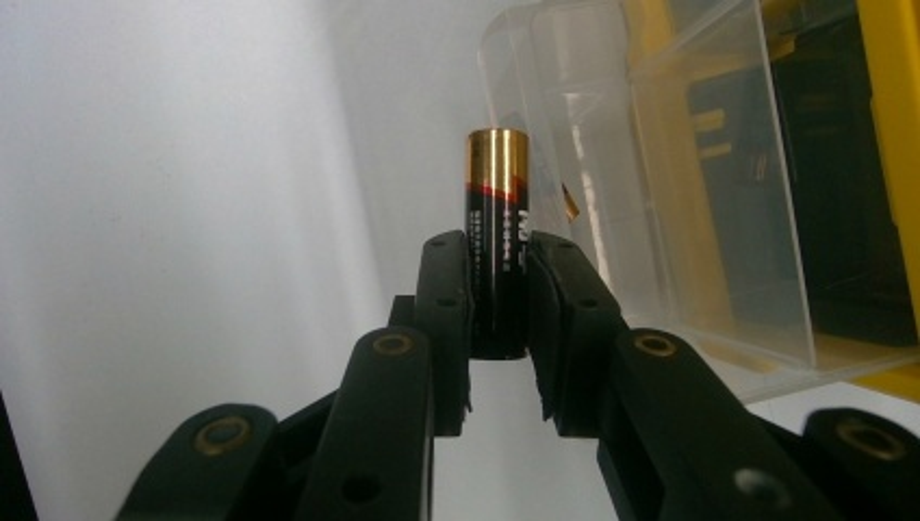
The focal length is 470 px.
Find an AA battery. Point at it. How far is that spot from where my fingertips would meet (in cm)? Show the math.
Where the fingertips would meet: at (496, 287), depth ≈ 11.2 cm
AA battery: at (495, 146), depth ≈ 8.7 cm
Ahead = object depth − fingertip depth = 8.7 − 11.2 = -2.5 cm
Right of the fingertips ≈ -0.2 cm
Down from the fingertips ≈ -2.7 cm
Straight-line distance = √(ahead² + right² + down²) = √((-2.5)² + (-0.2)² + (-2.7)²) = 3.7 cm
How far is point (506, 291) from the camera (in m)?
0.091
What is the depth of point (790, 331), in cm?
17.6
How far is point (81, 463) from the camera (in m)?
0.204
